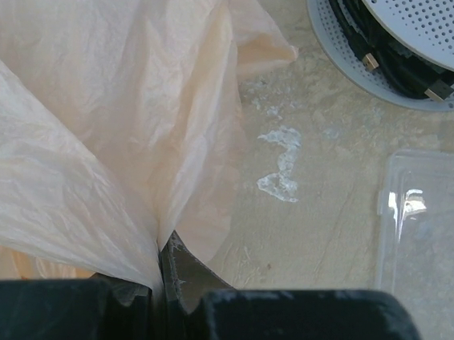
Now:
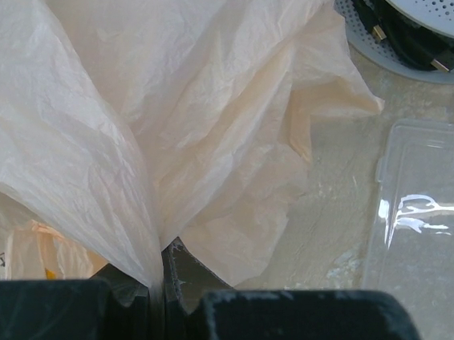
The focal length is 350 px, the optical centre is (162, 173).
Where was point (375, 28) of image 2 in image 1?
[367, 56]
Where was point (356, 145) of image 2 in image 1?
[355, 177]
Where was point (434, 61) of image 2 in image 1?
[428, 91]
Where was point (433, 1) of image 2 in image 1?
[435, 34]
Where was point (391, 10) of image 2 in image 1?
[383, 39]
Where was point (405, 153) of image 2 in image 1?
[403, 183]
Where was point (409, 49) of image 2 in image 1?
[402, 78]
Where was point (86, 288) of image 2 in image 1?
on the gripper
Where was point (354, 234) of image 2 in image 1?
[360, 271]
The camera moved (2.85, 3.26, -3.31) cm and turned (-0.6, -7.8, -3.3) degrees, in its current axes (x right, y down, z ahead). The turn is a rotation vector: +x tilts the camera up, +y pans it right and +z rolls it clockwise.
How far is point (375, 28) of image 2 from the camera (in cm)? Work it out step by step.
In image 1: (367, 56)
Lens distortion: small
With the camera's turn undone = (367, 56) rotated by (0.6, 7.8, 3.3) degrees = (445, 55)
Parallax in x = 445 - 375 = 70 px
Pixels from centre = 445 - 162 = 283 px
Depth = (focal length * move right - pixels from centre * move ahead) / parallax = (350 * 2.85 - 283 * (-3.31)) / 70 = (997.5 - (-936.73)) / 70 = 1934.23 / 70 = 27.6 cm
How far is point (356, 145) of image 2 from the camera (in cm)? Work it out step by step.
In image 1: (355, 177)
Lens distortion: small
With the camera's turn undone = (355, 177) rotated by (0.6, 7.8, 3.3) degrees = (422, 187)
Parallax in x = 422 - 356 = 66 px
Pixels from centre = 422 - 162 = 260 px
Depth = (focal length * move right - pixels from centre * move ahead) / parallax = (350 * 2.85 - 260 * (-3.31)) / 66 = (997.5 - (-860.6)) / 66 = 1858.1 / 66 = 28.2 cm
